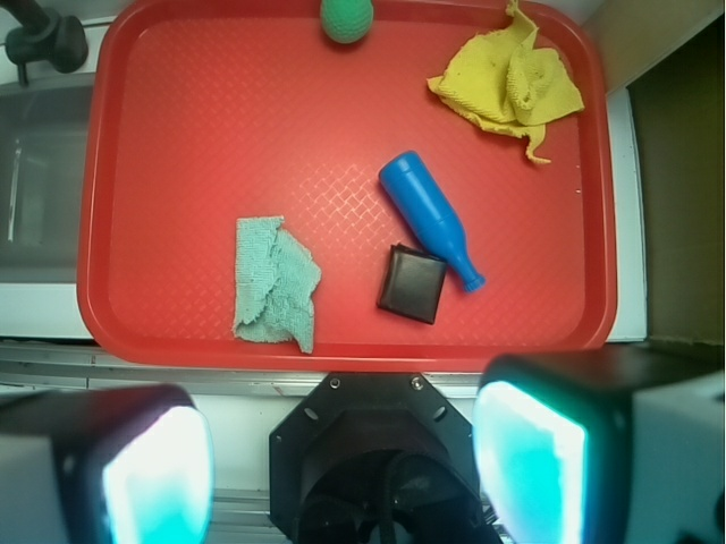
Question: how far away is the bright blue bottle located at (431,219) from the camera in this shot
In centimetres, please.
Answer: 26.5 cm

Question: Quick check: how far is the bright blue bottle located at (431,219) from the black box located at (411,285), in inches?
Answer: 1.9 in

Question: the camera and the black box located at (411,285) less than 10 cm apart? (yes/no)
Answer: No

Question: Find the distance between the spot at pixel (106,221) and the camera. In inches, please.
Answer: 11.2 in

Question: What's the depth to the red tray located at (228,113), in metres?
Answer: 0.295 m

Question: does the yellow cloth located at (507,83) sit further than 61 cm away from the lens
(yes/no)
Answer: No

